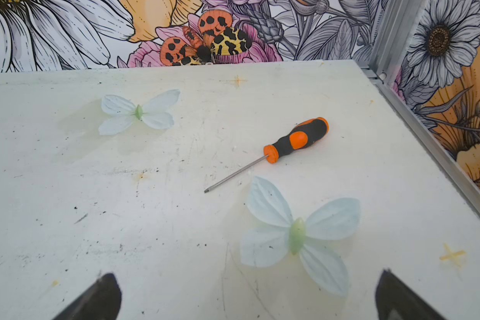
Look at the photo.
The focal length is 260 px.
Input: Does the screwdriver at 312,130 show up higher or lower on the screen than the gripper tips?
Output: Higher.
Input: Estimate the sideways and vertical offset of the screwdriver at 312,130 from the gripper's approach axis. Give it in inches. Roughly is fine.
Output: Right by 3 in; down by 1 in.
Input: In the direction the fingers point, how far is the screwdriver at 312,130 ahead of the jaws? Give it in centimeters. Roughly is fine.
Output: 18 cm.
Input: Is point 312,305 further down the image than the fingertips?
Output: Yes.
